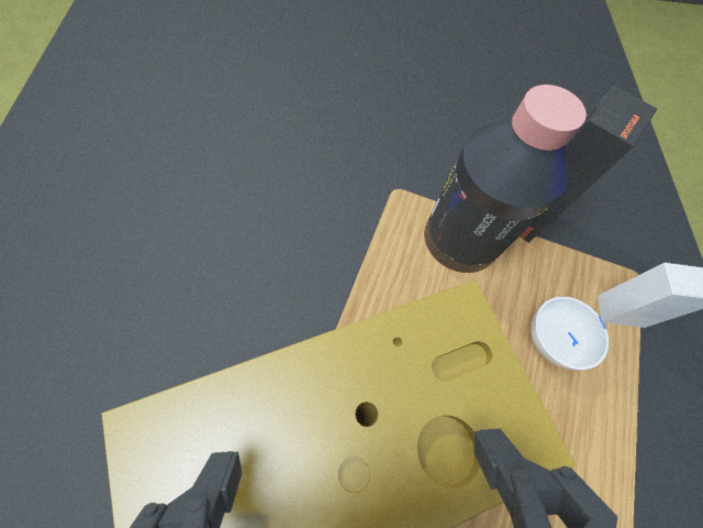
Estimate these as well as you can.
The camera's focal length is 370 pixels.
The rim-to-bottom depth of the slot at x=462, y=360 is 7 mm.
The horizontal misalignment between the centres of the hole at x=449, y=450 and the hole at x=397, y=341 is 56 mm.
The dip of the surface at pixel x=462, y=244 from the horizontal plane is 90 degrees.
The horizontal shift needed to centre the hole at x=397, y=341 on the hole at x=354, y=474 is 65 mm.
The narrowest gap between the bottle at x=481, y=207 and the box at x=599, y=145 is 5 mm.
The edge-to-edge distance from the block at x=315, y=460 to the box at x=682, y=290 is 110 mm.
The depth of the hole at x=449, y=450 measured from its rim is 9 mm.
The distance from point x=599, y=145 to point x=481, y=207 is 74 mm.
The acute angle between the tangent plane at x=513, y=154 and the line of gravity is 34 degrees.
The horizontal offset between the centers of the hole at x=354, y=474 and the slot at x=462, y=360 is 77 mm.
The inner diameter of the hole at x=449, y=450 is 31 mm.
